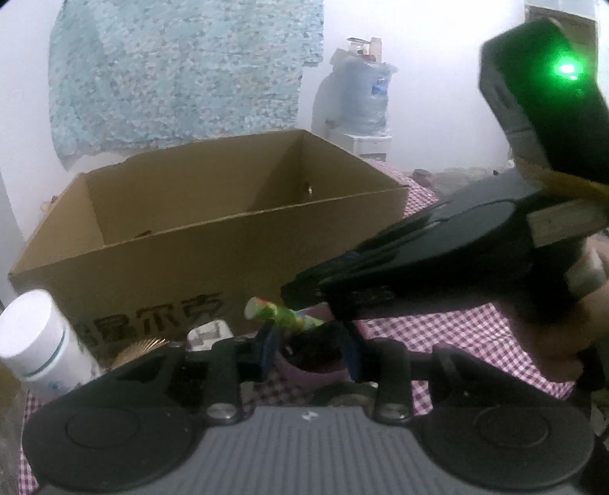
How far from the camera would you say the spot at (x=80, y=321) is?
=> 0.162 meters
Looking from the camera, how much further away is the spot at (x=244, y=195) than the spot at (x=179, y=315)?
=> 0.200 meters
how about the spot at (x=263, y=156), is it farther than 0.9 meters from the camera
Reply YES or NO.
=> NO
